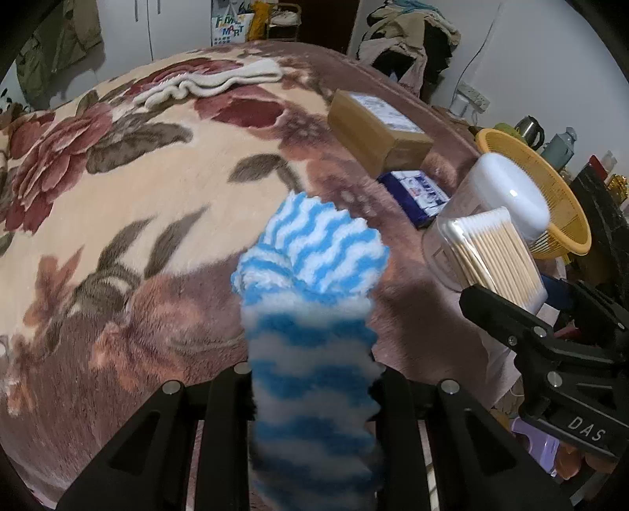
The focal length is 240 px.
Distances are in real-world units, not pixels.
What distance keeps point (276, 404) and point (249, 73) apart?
60.1cm

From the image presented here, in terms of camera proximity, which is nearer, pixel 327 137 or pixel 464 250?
pixel 464 250

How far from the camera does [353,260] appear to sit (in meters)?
0.112

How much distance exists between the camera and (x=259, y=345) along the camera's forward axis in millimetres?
79

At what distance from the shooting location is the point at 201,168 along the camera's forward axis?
289mm

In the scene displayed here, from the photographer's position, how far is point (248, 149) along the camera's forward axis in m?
0.316

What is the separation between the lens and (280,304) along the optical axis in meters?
0.086

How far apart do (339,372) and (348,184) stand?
27.0cm

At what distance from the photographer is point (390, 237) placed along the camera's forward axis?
270 millimetres

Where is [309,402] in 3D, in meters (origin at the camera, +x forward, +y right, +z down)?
(0.066, -0.001, 0.043)

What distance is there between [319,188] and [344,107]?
175 millimetres

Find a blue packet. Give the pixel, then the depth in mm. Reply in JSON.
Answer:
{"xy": [416, 192], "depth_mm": 299}

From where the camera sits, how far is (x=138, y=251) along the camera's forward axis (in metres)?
0.220

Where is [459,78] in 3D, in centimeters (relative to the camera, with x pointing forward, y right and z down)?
(107.8, 100.4, -127.4)

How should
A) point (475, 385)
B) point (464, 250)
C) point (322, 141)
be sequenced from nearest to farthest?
1. point (464, 250)
2. point (475, 385)
3. point (322, 141)

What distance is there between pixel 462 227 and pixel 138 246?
0.297 meters

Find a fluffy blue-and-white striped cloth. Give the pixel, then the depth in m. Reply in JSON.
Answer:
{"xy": [310, 275], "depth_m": 0.109}

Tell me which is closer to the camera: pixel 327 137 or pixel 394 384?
pixel 394 384

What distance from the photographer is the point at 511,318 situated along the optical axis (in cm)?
7.5
